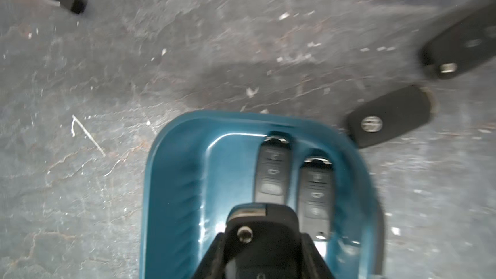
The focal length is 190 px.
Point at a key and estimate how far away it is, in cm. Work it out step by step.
Location: (273, 173)
Edge pixels: (256, 167), (290, 171)
Span in the image = √((290 - 256)² + (171 - 167)²) = 34 px
True span ≈ 3.1 cm
Depth = focal length × true span / span in the image = 190 × 3.1 / 34 = 17.3 cm
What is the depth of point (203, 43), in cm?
20.7
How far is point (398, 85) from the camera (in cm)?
16.9
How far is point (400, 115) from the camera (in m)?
0.156
